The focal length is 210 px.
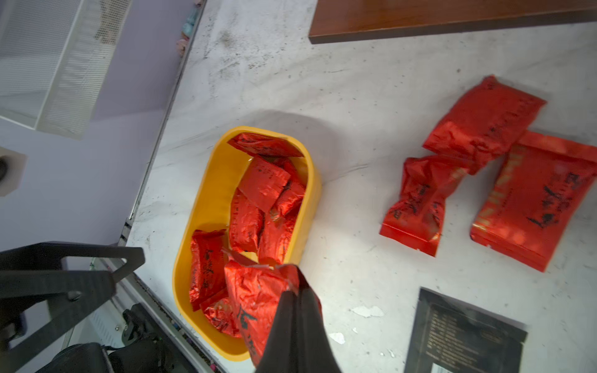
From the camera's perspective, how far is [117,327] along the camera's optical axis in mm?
423

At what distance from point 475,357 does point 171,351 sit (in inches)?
16.25

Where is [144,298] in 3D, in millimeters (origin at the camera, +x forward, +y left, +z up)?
(410, 295, -213)

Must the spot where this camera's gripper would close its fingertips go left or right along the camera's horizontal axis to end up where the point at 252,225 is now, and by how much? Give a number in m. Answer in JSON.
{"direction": "left", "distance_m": 0.060}

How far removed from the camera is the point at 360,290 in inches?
9.44

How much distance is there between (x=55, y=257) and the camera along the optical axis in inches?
7.10

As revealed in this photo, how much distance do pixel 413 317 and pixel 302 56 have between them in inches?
14.08

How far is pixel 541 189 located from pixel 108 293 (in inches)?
13.16

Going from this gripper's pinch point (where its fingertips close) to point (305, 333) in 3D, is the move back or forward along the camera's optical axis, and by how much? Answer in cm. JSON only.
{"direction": "back", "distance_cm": 2.5}

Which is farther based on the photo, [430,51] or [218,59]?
[218,59]

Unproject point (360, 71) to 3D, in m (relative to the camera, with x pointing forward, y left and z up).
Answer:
(0.287, -0.091, 0.141)

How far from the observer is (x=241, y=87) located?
38.7 cm

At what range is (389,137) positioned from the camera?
256 mm

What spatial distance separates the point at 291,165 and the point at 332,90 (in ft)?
0.389

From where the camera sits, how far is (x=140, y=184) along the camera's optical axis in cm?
53.1

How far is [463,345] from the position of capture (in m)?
0.193

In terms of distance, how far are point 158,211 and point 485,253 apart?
523 millimetres

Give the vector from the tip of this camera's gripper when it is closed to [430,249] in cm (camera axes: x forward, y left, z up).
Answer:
(11.2, -13.4, -1.1)

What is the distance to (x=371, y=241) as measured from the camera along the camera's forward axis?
244mm

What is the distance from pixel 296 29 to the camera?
35.0cm

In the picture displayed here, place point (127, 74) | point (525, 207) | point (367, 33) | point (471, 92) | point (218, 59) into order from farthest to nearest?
1. point (127, 74)
2. point (218, 59)
3. point (367, 33)
4. point (471, 92)
5. point (525, 207)

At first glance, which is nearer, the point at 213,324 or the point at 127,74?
the point at 213,324

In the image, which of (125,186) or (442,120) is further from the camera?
(125,186)

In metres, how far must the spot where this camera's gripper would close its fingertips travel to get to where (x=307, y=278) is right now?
0.187

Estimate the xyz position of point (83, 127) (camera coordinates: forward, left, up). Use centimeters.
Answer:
(33.7, 34.1, 8.2)

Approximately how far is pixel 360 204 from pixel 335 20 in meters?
0.246

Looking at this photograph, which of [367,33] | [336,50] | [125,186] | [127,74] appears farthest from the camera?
[125,186]
